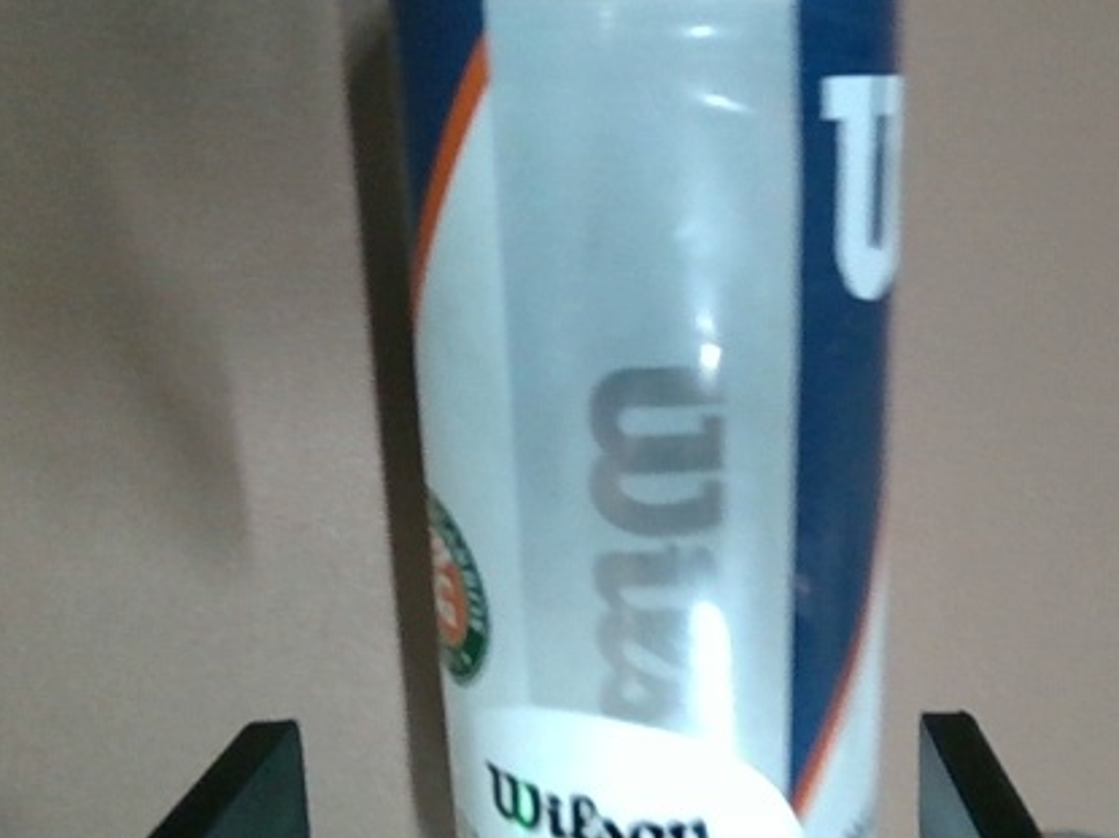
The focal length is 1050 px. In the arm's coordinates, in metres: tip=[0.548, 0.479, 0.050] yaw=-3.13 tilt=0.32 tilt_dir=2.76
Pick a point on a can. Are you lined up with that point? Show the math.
Can: pixel (656, 84)
Going straight down, the gripper lands at: (614, 736)
Error right in the picture: about 0.005 m
Error up in the picture: about 0.099 m
Picture right, in the arm's axes = (cos(yaw), sin(yaw)) = (cos(-3.13), sin(-3.13)) = (-1.000, -0.012)
Picture up, in the arm's axes = (-sin(yaw), cos(yaw)) = (0.012, -1.000)
Move = error right * picture right + error up * picture up = 0.005 * (-1.000, -0.012) + 0.099 * (0.012, -1.000) = (-0.004, -0.099) m
Goal = tip + move = (0.548, 0.479) + (-0.004, -0.099) = (0.544, 0.380) m
Distance to move = sqrt((-0.004)^2 + (-0.099)^2) = 0.099 m
Lined up (within 0.02 m)? 0.099 >= 0.02, so no
